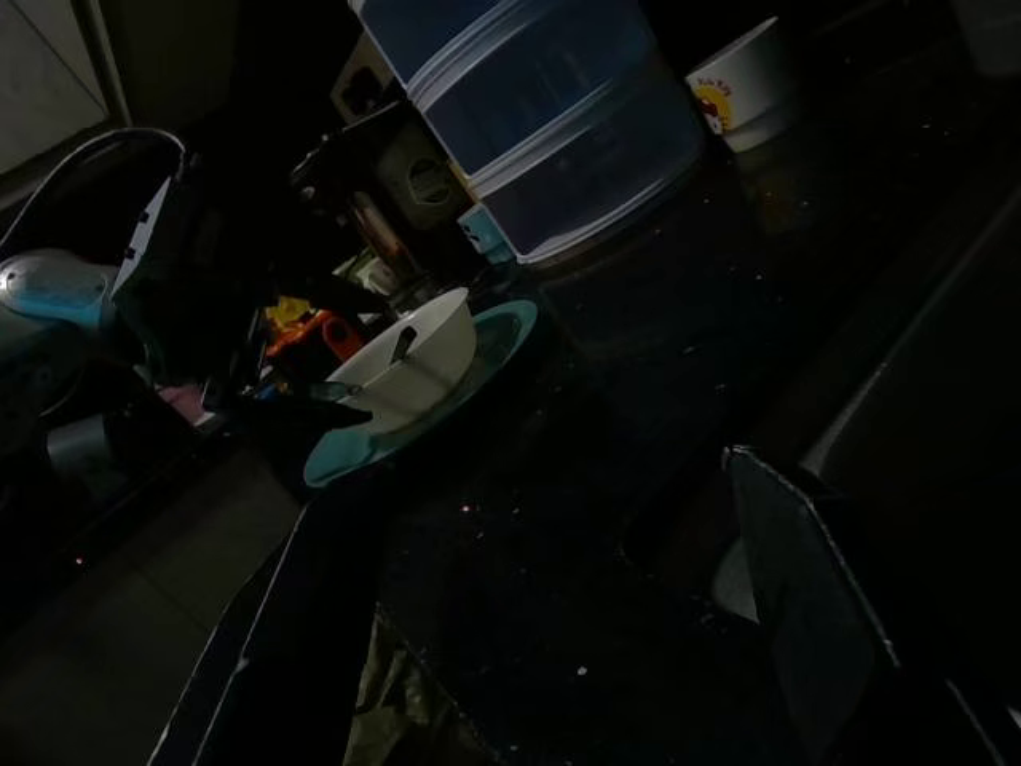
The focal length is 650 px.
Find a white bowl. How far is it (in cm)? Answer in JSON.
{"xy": [399, 391], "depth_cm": 42.4}
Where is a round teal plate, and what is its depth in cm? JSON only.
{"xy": [345, 450], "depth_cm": 46.4}
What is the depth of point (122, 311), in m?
0.319
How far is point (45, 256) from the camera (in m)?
0.365
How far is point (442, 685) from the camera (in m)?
0.233
